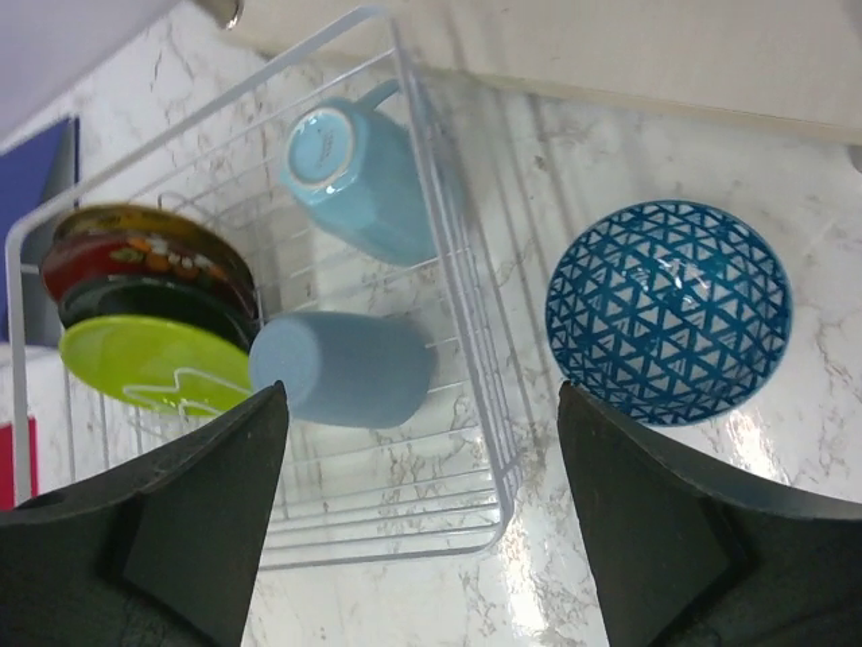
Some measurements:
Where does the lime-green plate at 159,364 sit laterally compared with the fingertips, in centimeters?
It's 19.6 cm left.
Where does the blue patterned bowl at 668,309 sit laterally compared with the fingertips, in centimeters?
It's 14.6 cm right.
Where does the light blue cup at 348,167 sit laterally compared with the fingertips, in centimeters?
It's 3.9 cm left.
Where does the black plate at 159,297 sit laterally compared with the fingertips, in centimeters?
It's 18.4 cm left.
